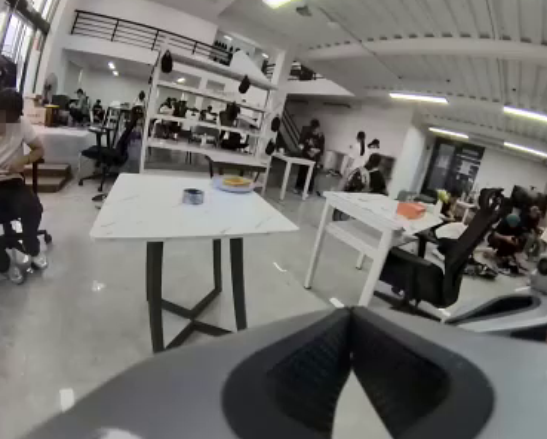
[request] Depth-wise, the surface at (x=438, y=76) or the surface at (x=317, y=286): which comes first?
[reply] the surface at (x=317, y=286)
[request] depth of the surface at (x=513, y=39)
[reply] 1.01 meters
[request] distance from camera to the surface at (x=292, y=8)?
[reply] 2.43 meters
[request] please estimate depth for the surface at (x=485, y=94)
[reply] 2.41 meters
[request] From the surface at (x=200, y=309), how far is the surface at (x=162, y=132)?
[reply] 5.92 meters
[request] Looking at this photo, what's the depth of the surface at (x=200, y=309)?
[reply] 1.37 meters
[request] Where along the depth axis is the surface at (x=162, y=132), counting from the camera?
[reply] 5.87 meters
